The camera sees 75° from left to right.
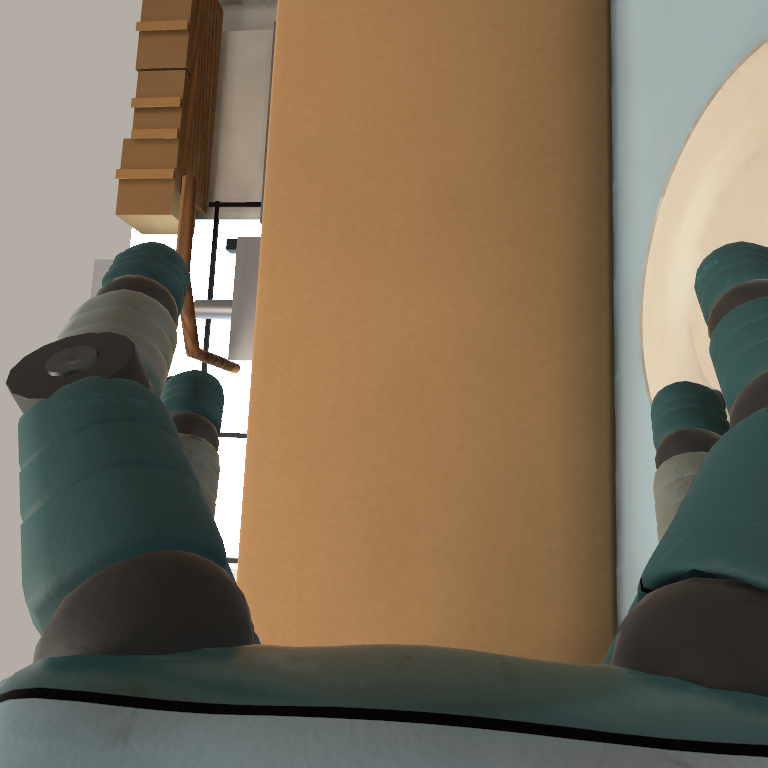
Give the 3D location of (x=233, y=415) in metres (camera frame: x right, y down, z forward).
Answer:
(-0.943, 0.197, 3.132)

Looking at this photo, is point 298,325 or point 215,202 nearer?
point 298,325

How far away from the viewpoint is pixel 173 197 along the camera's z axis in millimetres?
2922

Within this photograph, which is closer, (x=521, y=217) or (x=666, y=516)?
(x=666, y=516)

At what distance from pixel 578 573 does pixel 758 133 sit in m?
0.28

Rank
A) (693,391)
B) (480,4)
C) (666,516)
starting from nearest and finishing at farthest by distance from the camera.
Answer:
(666,516) < (693,391) < (480,4)

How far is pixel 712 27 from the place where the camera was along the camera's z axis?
10.06 inches

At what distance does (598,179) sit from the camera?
388mm

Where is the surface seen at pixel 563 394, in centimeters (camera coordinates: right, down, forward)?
(13.3, 0.8, 37.2)

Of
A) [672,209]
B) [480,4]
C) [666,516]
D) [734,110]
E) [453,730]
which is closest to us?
[453,730]

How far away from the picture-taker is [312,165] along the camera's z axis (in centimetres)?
41.0

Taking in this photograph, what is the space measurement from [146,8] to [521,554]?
397.7cm

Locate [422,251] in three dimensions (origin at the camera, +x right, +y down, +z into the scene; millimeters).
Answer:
(30, -104, 394)

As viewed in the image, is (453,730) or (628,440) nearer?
(453,730)

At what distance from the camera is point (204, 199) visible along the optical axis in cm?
322.5

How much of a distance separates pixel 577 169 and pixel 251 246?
220.3 cm

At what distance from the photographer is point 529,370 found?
0.38 meters

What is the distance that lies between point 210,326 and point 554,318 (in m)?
3.11

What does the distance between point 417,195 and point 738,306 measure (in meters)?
0.34

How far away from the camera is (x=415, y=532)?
37.0 cm

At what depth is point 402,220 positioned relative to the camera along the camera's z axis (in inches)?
15.67

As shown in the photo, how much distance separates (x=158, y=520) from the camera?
5.1 cm

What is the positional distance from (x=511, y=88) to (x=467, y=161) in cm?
7.1
